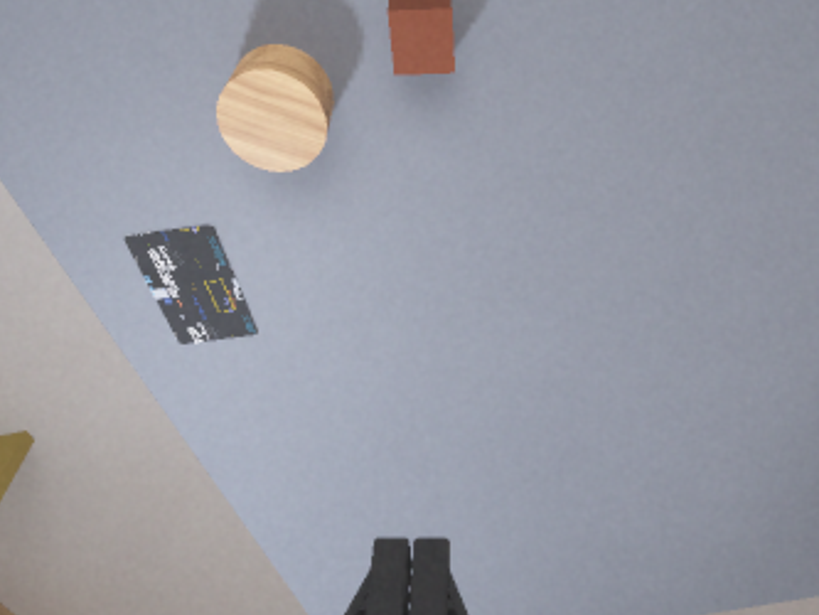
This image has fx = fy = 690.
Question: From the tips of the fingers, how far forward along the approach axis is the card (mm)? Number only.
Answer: 275

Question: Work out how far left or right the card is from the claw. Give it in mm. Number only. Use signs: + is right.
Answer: -166

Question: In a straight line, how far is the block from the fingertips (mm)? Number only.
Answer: 259

